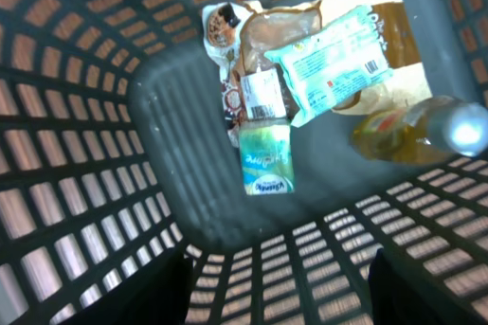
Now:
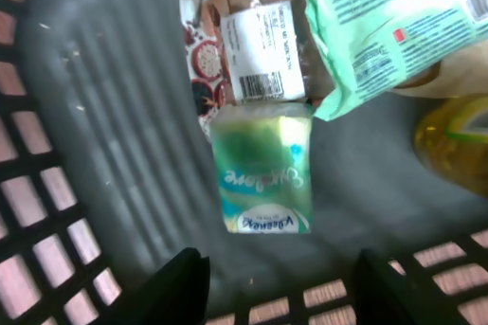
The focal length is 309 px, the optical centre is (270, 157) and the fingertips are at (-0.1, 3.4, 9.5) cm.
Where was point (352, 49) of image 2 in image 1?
[307, 91]
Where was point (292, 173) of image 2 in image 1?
[281, 156]
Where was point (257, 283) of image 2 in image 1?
[264, 230]
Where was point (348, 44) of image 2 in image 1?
[304, 89]
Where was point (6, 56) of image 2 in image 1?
[123, 101]
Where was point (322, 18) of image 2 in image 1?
[291, 78]
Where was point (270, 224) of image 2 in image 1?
[271, 187]
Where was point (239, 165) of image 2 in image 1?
[253, 151]
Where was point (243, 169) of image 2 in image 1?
[255, 153]
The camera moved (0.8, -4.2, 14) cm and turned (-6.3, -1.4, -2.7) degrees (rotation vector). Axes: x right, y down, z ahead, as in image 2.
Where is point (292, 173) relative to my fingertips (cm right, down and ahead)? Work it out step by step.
Same point in image 1: (281, 156)
Lens distortion: small
With the camera's turn undone = (281, 156) rotated by (6.3, 1.4, 2.7) degrees = (290, 123)
Shift in y = 123 − 173 = -50 px
Pixels from centre = 123 − 157 = -34 px
Depth = (focal length × move down − pixels from centre × move ahead) / shift = (309 × (-4.2) − (-34) × 14) / (-50) = (-1297.8 − (-476)) / (-50) = -821.8 / (-50) = 16.4 cm
Right of the camera = (x − centre x) × depth / focal length = (292 − 270) × 16.4 / 309 = 1.2 cm
Down from the camera = (y − centre y) × depth / focal length = (173 − 157) × 16.4 / 309 = 0.8 cm
From the fingertips = (right, down, depth) − fingertips = (1.2, 0.8, 16.4) − (-0.1, 3.4, 9.5) = (1.3, -2.6, 6.9) cm
Between the fingers? no
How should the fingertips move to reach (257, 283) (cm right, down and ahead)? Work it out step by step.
Same point in image 1: (264, 230)
Lens distortion: small
With the camera's turn undone = (264, 230) rotated by (6.3, 1.4, 2.7) degrees = (269, 195)
Shift in y = 195 − 283 = -88 px
Pixels from centre = 195 − 157 = 38 px
Depth = (focal length × move down − pixels from centre × move ahead) / shift = (309 × (-4.2) − 38 × 14) / (-88) = (-1297.8 − 532) / (-88) = -1829.8 / (-88) = 20.8 cm
Right of the camera = (x − centre x) × depth / focal length = (257 − 270) × 20.8 / 309 = -0.9 cm
Down from the camera = (y − centre y) × depth / focal length = (283 − 157) × 20.8 / 309 = 8.5 cm
From the fingertips = (right, down, depth) − fingertips = (-0.9, 8.5, 20.8) − (-0.1, 3.4, 9.5) = (-0.8, 5.1, 11.3) cm
Between the fingers? no
